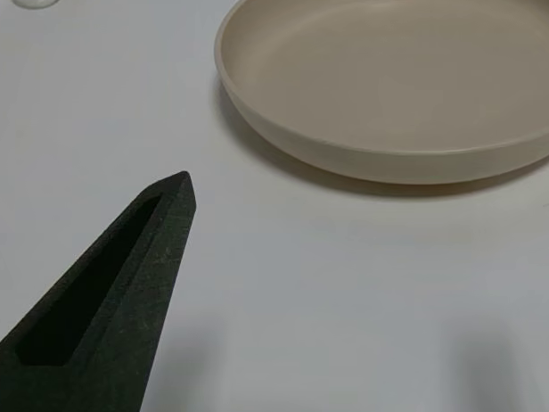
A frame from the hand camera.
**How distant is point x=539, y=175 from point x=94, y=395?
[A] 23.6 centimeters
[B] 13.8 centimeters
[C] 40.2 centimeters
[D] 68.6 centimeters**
[A] 23.6 centimeters

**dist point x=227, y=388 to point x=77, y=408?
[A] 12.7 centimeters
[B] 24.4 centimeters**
[A] 12.7 centimeters

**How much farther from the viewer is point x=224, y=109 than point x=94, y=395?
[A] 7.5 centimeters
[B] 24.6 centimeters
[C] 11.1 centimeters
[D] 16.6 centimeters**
[B] 24.6 centimeters

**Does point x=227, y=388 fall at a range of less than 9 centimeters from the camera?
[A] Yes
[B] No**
[B] No

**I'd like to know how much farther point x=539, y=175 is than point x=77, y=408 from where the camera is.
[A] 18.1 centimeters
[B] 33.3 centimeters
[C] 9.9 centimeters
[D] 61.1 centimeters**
[A] 18.1 centimeters

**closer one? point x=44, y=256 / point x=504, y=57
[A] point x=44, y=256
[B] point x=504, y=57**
[A] point x=44, y=256

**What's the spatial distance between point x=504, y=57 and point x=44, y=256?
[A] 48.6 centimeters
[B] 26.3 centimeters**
[B] 26.3 centimeters

